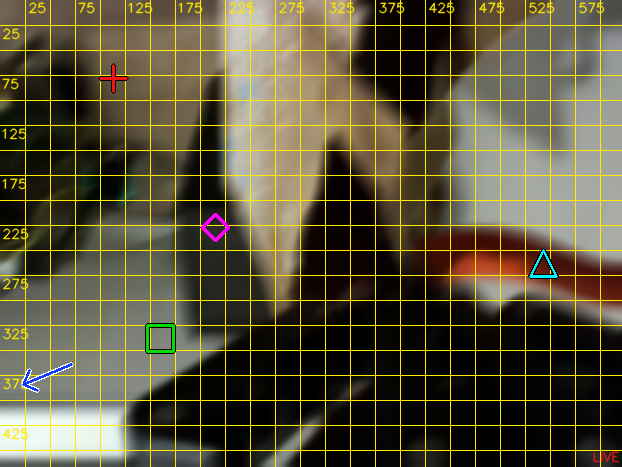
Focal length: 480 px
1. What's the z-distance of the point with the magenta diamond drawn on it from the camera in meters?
1.14
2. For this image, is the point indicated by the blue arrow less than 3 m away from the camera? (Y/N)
Y.
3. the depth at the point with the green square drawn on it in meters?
1.63
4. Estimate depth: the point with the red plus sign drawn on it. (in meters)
1.65
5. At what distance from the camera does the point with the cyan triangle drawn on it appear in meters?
0.20
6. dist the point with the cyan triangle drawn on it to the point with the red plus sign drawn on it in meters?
1.74
